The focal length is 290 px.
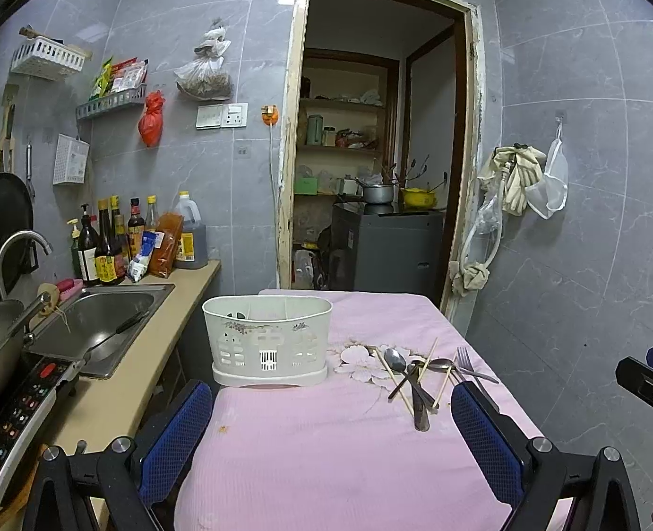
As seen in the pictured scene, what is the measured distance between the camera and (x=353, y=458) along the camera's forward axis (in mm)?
293

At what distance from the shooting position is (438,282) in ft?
4.179

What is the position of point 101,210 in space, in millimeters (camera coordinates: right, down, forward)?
(-673, -188, 673)

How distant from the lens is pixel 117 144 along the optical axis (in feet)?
2.590

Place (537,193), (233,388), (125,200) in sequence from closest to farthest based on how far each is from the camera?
(233,388) < (537,193) < (125,200)

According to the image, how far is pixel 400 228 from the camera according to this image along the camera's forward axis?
1.454 m

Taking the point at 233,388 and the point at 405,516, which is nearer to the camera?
the point at 405,516

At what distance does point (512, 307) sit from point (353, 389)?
2.777 ft

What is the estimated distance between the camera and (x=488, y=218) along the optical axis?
93.2cm

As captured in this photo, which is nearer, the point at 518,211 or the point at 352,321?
the point at 352,321

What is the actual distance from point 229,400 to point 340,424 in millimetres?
169

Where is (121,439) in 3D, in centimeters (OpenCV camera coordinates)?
(-6.3, 5.0, 6.0)

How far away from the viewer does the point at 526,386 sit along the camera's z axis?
2.633ft

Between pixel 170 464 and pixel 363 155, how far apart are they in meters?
2.441

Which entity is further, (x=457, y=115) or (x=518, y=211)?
(x=457, y=115)

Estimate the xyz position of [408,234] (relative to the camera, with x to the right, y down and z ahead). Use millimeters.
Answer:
(427, -165, 1476)

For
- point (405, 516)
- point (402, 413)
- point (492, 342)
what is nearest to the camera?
point (405, 516)

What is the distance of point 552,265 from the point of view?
0.747m

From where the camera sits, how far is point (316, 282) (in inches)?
82.64

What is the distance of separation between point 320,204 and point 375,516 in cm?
216.8

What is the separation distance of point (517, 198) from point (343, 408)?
0.915 m

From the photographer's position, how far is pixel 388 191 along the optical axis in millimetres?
1698

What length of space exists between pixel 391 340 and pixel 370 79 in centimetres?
230.3
